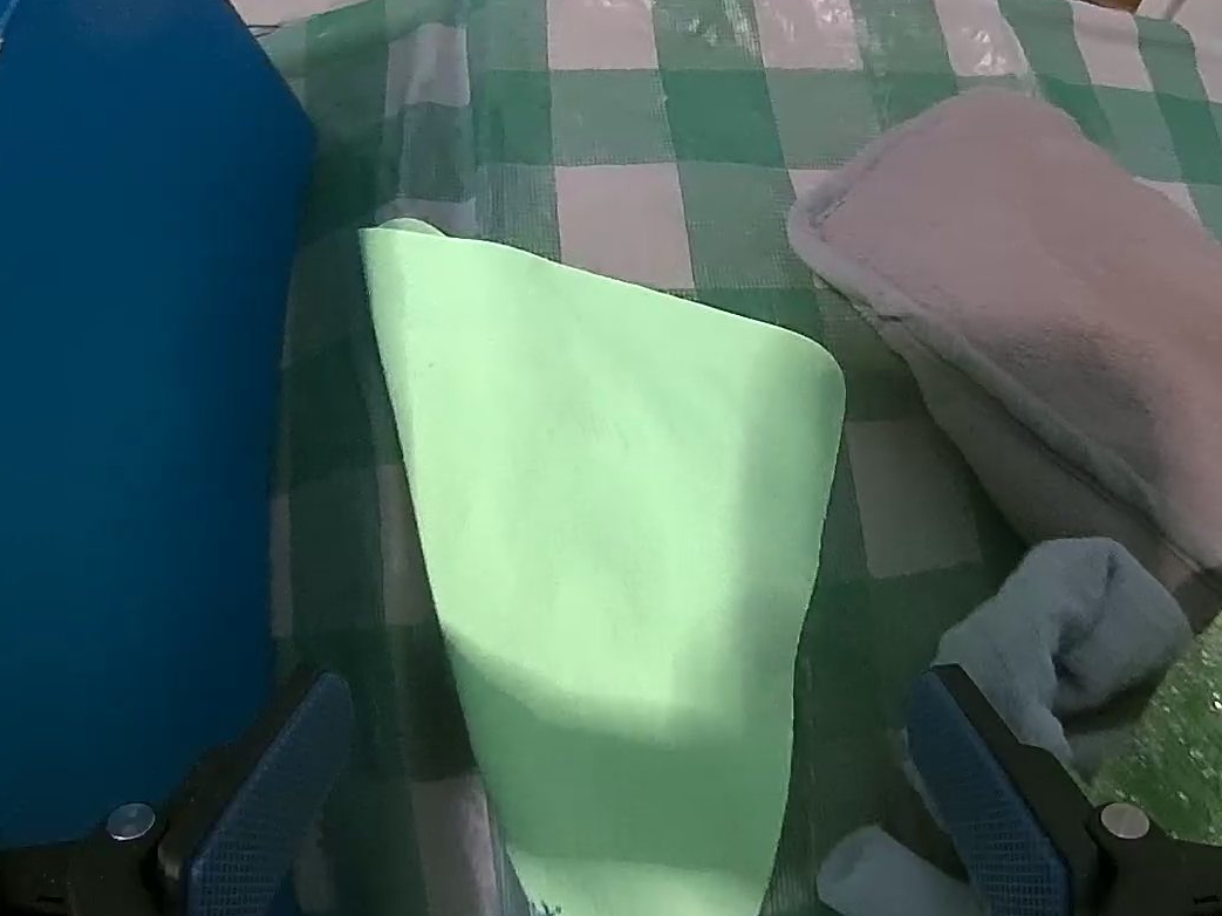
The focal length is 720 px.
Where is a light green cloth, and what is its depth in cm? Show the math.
Pixel: (618, 520)
Endpoints: (453, 677), (810, 601)
Size in the image = √((810 − 453)² + (677 − 601)²) = 365 px
Physical size ≈ 7.3 cm
Distance from the camera = focal length × physical size ÷ size in the image = 720 × 7.3 ÷ 365 = 14.4 cm
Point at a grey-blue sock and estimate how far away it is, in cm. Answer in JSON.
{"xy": [1063, 636], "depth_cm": 10.6}
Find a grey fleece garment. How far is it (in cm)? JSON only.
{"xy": [1112, 392], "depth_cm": 13.2}
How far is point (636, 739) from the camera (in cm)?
12.8
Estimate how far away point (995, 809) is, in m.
0.076
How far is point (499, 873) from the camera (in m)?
0.127
